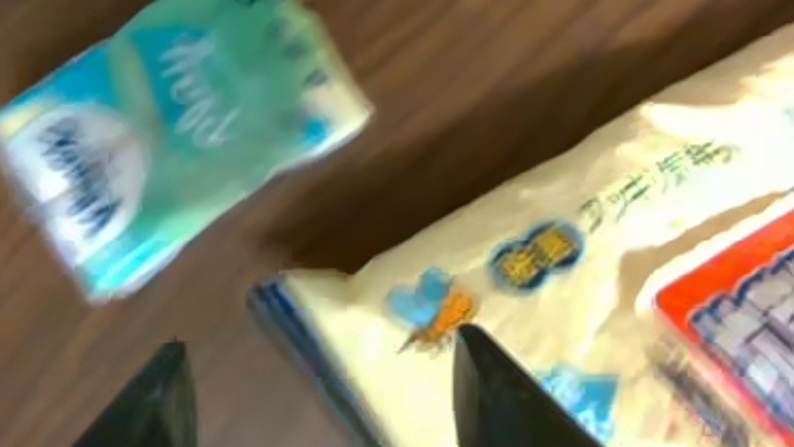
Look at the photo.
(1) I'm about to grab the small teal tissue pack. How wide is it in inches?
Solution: The physical width of the small teal tissue pack comes out to 1.8 inches.
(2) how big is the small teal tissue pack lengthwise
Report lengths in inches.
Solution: Based on the photo, the length of the small teal tissue pack is estimated at 3.0 inches.
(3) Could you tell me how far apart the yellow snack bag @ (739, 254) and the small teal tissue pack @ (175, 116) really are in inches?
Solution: The estimated distance from the small teal tissue pack to the yellow snack bag is 5.0 inches.
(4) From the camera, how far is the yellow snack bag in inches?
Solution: The image puts the yellow snack bag at a depth of 6.0 inches.
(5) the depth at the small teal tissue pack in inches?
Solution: The small teal tissue pack is at a depth of 6.0 inches.
